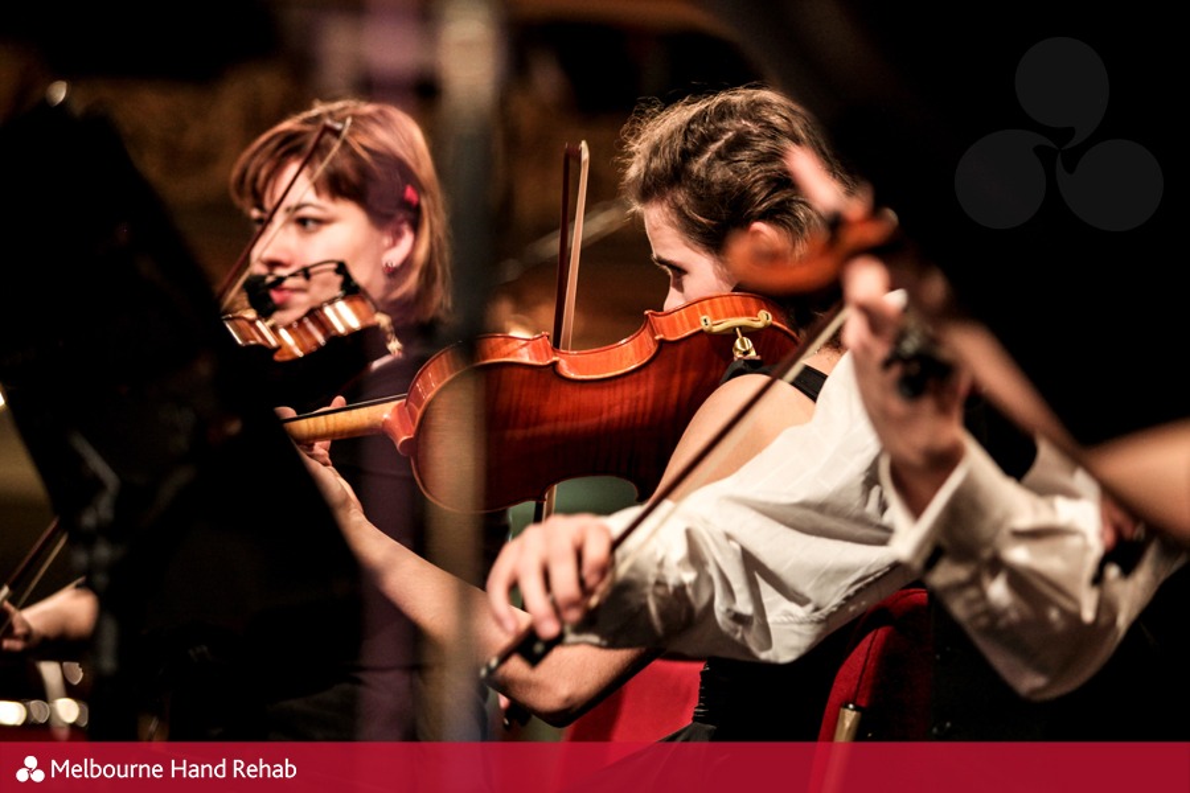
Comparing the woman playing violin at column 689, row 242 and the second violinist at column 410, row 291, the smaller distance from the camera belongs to the woman playing violin.
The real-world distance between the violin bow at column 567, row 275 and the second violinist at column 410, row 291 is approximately 0.30 meters.
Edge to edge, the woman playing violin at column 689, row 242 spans 0.38 meters.
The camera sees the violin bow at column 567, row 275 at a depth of 1.80 meters.
